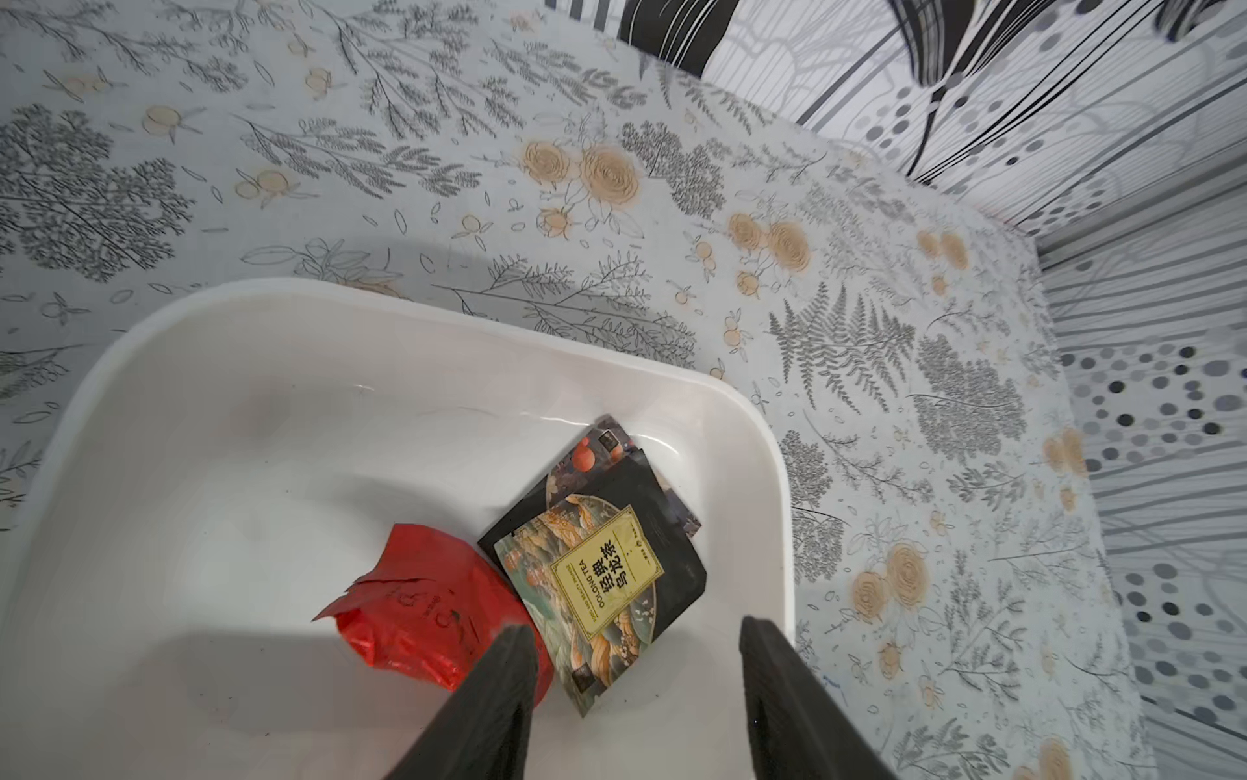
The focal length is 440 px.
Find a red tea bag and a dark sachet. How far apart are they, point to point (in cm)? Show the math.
Red tea bag: pixel (422, 615), depth ≈ 14.8 cm
Dark sachet: pixel (604, 567), depth ≈ 20.7 cm
Gap across the image ≈ 5.9 cm
Depth gap = 20.7 - 14.8 = 5.9 cm
Distance = sqrt(gap across the image^2 + depth gap^2) = sqrt(5.9^2 + 5.9^2) = 8.3 cm
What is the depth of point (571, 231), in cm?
26.5
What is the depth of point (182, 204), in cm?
19.2
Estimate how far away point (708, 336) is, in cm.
28.7
